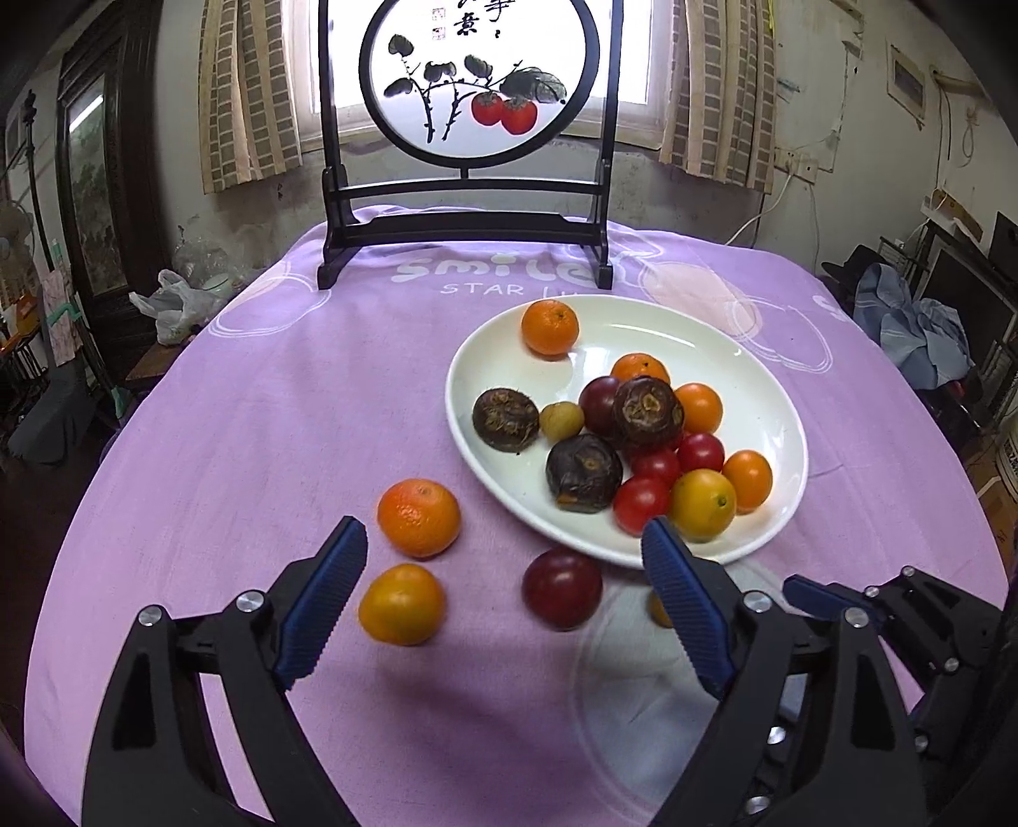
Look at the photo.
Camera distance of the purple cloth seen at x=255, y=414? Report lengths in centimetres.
26.1 cm
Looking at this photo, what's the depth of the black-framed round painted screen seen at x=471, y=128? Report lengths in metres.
0.362 m
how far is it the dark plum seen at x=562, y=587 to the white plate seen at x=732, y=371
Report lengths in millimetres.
244 mm
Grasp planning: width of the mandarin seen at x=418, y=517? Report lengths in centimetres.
4.2 cm
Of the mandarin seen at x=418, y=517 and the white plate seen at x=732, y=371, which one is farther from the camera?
the white plate
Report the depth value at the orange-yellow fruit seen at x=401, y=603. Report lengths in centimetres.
15.0 cm
